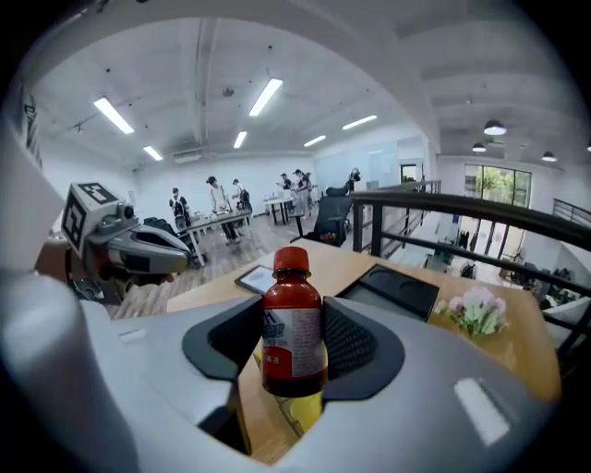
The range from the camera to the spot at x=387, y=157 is 4.01 m.
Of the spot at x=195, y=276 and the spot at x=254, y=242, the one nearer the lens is the spot at x=195, y=276.
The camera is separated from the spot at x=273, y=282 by 0.52 m.
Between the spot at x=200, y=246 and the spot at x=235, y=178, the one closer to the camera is the spot at x=200, y=246.
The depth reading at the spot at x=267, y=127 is 4.67 m.
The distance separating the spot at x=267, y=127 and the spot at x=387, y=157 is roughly 4.62 m.
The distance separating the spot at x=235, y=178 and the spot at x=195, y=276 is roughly 4.69 m.
